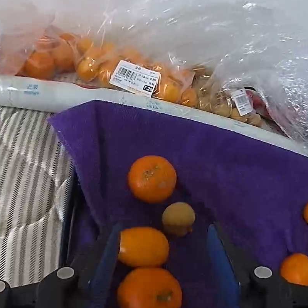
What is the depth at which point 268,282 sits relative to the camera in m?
0.07

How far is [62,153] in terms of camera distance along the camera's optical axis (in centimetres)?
21.6

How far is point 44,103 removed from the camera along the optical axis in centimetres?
22.4

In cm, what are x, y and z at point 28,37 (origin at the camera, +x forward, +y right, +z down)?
(22.0, -14.4, -13.4)

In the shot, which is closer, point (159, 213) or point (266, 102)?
point (159, 213)

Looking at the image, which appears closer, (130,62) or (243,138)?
(243,138)

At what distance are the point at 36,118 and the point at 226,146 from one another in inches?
8.37

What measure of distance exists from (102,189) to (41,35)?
0.662ft

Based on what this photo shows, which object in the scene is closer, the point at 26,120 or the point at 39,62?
the point at 26,120

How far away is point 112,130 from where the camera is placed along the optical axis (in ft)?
0.73

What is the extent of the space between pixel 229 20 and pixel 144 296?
0.35 m

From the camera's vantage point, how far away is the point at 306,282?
169mm

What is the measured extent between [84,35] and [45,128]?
14.9cm

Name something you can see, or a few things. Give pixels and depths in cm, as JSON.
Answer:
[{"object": "brownish fruit", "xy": [178, 218], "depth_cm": 18.2}, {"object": "orange", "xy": [143, 246], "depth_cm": 15.2}, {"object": "purple towel", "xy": [244, 169], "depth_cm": 26.8}]

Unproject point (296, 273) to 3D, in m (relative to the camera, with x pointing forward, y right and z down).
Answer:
(0.173, 0.134, 0.112)

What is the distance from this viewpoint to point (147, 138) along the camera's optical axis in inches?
9.18

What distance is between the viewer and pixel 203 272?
0.18 m

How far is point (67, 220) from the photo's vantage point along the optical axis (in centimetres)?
14.4
